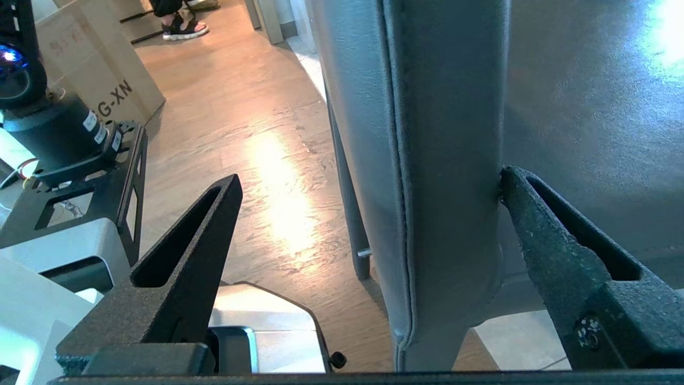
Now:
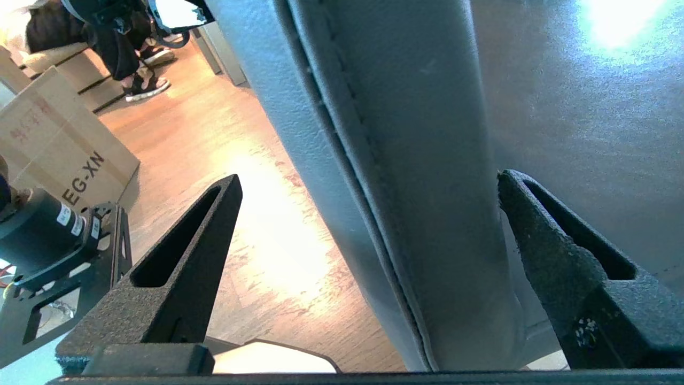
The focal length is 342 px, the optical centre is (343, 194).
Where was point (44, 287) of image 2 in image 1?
[60, 185]
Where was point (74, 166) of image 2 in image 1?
[103, 90]
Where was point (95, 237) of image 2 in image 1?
[115, 149]
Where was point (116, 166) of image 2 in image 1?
[142, 98]
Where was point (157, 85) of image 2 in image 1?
[196, 29]
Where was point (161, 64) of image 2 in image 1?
[203, 9]
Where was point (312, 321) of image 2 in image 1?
[300, 282]
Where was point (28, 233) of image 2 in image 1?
[55, 129]
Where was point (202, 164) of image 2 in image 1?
[225, 114]
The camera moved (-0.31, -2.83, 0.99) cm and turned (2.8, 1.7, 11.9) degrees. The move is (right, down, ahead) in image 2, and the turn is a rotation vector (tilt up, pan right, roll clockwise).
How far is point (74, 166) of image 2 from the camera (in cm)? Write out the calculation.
In image 1: (103, 90)
Lens distortion: small
With the camera's turn undone = (103, 90) rotated by (-2.8, -1.7, -11.9) degrees = (75, 159)
Parallax in y = 159 - 166 = -7 px, too small to triangulate
Depth by eye ≈ 119.4 cm
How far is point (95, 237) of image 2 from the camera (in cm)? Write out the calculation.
In image 1: (115, 149)
Lens distortion: small
With the camera's turn undone = (115, 149) rotated by (-2.8, -1.7, -11.9) degrees = (98, 215)
Parallax in y = 215 - 237 = -22 px
Pixels from centre = 215 - 194 = 21 px
Depth = (focal length × move down - pixels from centre × move ahead) / parallax = (342 × (-2.83) - 21 × 0.99) / (-22) = (-967.86 - 20.79) / (-22) = -988.65 / (-22) = 44.9 cm
